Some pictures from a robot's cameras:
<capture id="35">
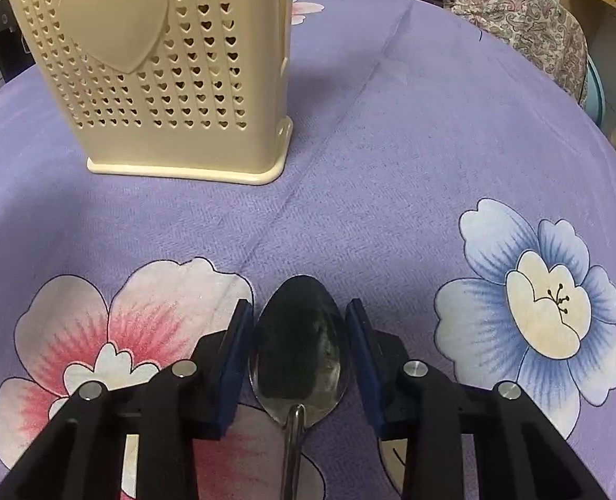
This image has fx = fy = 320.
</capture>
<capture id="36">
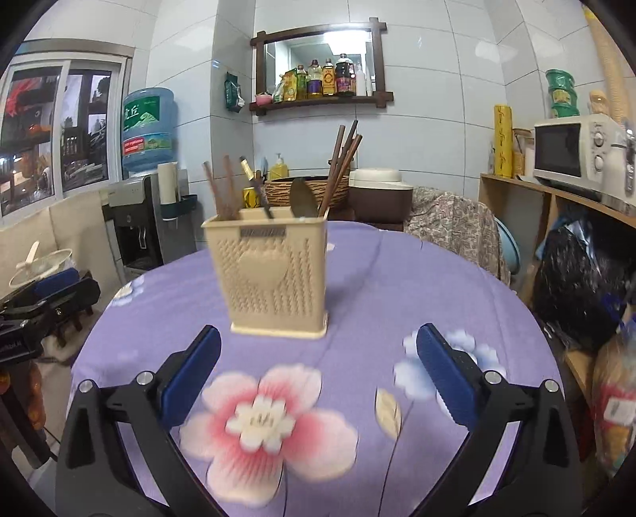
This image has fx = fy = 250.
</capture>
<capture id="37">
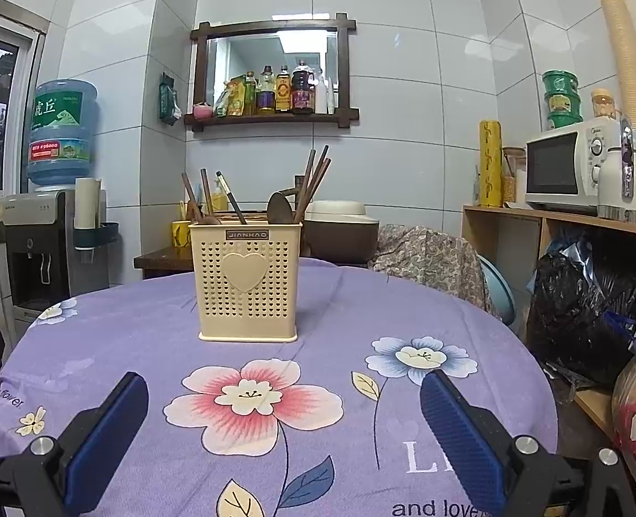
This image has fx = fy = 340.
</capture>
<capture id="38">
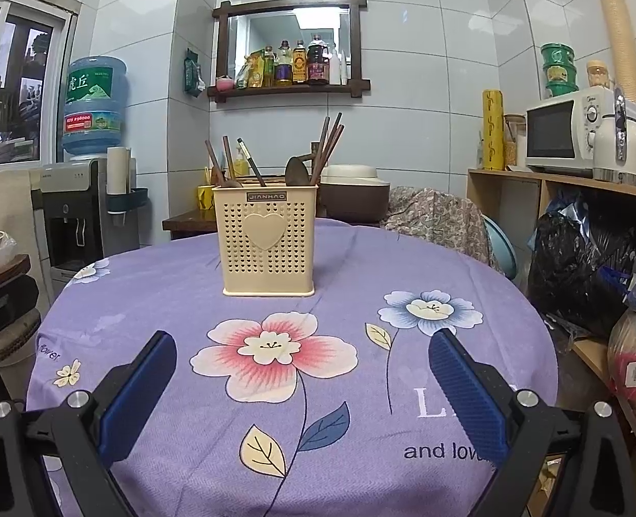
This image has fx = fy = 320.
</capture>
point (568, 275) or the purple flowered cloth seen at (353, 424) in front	The purple flowered cloth seen at (353, 424)
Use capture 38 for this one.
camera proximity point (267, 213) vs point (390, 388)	Point (390, 388)
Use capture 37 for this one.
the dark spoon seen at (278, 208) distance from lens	442 millimetres
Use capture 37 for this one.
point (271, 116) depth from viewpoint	1346 millimetres
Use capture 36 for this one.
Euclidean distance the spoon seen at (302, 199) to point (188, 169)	1008 millimetres
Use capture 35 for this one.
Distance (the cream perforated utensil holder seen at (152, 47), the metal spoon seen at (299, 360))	135 millimetres
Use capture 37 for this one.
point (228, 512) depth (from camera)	166 millimetres
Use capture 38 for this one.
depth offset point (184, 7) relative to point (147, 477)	805 millimetres
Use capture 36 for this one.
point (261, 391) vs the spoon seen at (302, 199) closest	Point (261, 391)
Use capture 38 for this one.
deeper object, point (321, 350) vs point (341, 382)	Point (321, 350)
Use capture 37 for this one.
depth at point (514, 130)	1255 millimetres
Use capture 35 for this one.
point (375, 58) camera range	253 millimetres
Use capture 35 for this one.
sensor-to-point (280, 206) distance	160 millimetres
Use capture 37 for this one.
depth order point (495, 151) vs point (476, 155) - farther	Point (476, 155)
